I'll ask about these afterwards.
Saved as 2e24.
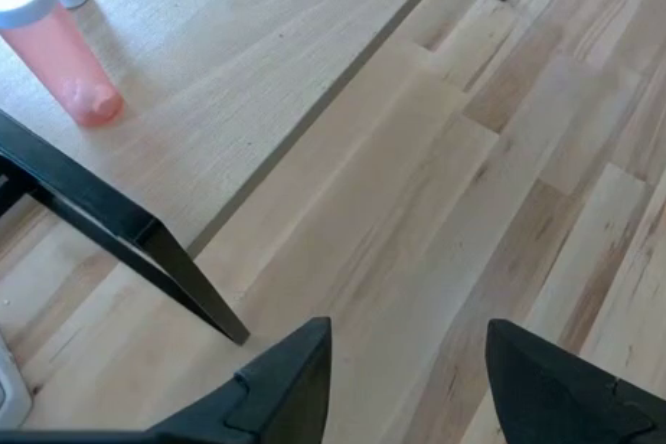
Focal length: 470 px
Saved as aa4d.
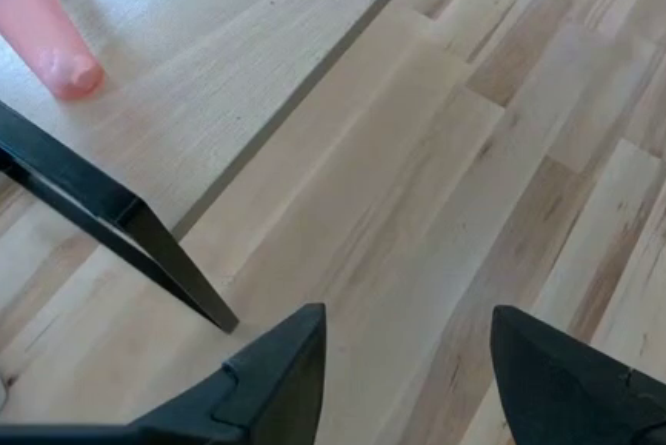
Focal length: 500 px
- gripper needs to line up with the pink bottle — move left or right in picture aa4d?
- Left.
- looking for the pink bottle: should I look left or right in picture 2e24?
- Left.
